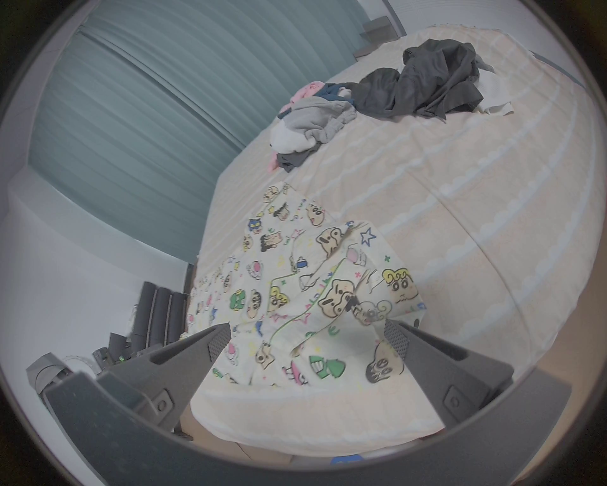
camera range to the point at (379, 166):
26 cm
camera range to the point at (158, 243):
158 cm
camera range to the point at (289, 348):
17 cm
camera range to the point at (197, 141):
110 cm
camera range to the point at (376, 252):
19 cm
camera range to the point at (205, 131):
106 cm
